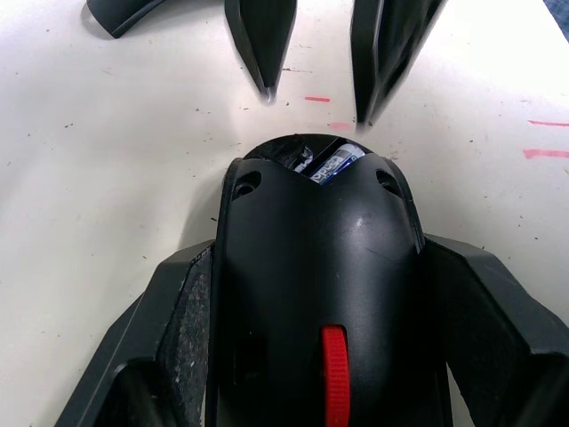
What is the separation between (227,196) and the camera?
10.2 cm

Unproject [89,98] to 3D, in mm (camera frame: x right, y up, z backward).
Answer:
(-95, 52, -163)

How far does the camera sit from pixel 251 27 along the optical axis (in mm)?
105

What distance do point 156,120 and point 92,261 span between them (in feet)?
0.226

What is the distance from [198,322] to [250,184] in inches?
1.76

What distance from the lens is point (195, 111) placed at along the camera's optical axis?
0.513 feet

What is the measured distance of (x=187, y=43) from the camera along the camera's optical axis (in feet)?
0.615

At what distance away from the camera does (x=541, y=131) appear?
152 millimetres

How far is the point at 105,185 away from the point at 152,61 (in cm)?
8.1

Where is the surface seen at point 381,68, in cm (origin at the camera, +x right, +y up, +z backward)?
(2.4, 3.7, -9.0)

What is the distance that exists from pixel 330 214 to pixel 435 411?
50mm

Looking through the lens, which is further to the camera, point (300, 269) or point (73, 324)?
point (73, 324)

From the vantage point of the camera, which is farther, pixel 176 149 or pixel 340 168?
pixel 176 149

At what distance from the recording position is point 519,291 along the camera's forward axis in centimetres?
6.3

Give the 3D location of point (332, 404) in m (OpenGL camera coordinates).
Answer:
(0.008, -0.036, -0.064)

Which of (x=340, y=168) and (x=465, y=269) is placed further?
(x=340, y=168)

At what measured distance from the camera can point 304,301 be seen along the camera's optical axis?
0.078 meters

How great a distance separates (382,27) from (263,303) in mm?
71

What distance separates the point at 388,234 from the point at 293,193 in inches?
1.08

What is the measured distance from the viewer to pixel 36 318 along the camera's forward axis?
104 millimetres

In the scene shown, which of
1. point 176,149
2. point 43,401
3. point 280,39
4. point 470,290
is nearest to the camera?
point 470,290

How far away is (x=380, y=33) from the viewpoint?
84 mm

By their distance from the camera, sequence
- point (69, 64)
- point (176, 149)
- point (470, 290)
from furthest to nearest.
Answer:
point (69, 64)
point (176, 149)
point (470, 290)
